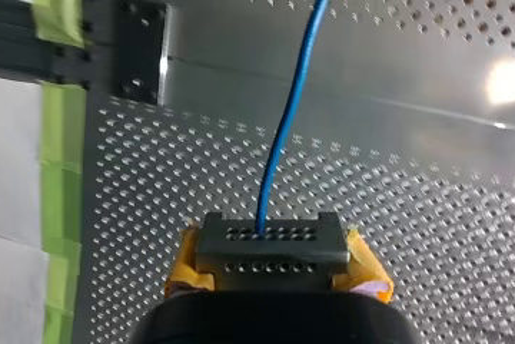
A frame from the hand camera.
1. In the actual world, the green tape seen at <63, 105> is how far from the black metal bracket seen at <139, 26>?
Somewhere around 12.6 cm.
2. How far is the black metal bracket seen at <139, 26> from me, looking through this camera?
About 42.9 cm.
